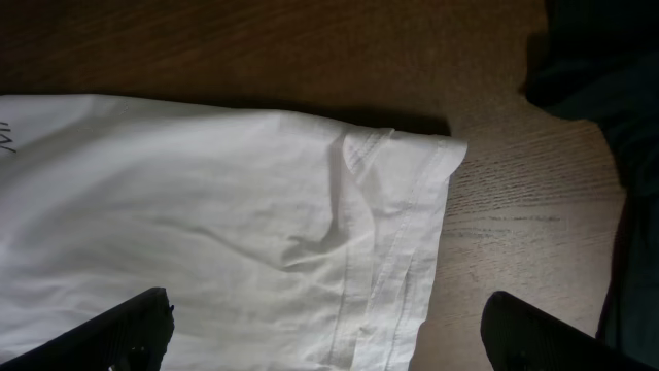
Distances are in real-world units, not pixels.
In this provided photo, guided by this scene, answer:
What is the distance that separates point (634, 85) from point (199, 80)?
264mm

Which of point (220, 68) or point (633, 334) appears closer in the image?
point (220, 68)

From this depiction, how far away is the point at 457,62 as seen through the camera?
20.3 cm

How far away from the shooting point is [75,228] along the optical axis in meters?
0.250

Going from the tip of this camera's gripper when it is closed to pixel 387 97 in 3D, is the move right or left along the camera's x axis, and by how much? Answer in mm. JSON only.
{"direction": "right", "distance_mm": 39}

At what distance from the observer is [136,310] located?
0.256 feet

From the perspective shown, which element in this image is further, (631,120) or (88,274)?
(88,274)

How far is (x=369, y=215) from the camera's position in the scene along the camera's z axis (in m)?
0.239

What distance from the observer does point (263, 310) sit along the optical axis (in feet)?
0.895

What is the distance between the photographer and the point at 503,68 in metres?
0.204

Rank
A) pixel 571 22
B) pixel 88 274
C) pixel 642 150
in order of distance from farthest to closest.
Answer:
pixel 88 274, pixel 642 150, pixel 571 22

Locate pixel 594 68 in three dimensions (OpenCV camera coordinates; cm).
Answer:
(15.8, -6.8, 19.5)

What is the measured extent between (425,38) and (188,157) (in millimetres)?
169

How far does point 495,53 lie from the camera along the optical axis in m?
0.201

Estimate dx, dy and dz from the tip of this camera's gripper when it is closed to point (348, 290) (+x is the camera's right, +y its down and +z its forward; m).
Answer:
(0.018, 0.048, 0.168)

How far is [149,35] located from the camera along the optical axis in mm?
200

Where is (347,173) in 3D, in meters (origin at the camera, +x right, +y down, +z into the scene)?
(0.014, -0.007, 0.227)

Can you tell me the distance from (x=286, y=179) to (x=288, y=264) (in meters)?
0.069

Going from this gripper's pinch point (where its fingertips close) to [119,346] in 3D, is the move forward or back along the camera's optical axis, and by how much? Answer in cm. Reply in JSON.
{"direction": "back", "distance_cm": 2.3}

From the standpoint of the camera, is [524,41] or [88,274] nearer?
[524,41]

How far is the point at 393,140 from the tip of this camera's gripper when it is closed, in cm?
13.7

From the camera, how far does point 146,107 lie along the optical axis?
216 mm

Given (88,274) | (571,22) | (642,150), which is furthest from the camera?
(88,274)

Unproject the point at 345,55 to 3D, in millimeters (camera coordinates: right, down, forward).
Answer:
(12, -78, 203)

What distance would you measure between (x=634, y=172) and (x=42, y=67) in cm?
39.3

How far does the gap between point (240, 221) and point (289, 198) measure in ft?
0.135

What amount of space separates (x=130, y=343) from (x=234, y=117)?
0.157 m
